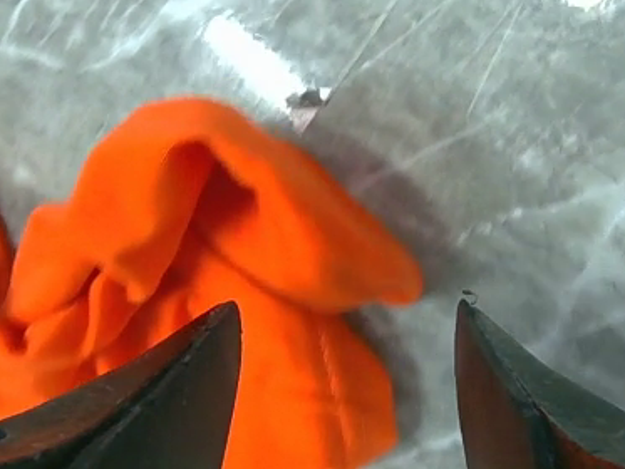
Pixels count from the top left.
how far away is the surface at (510,190) from the camera in this shot

16.6 centimeters

how far away is the surface at (418,12) from the camera in this shot

16.7 centimeters

how far away is the surface at (151,113) from the camera in this shot

14.9 centimeters

how far away is the surface at (342,392) from the camera in this shot

17.9 centimeters

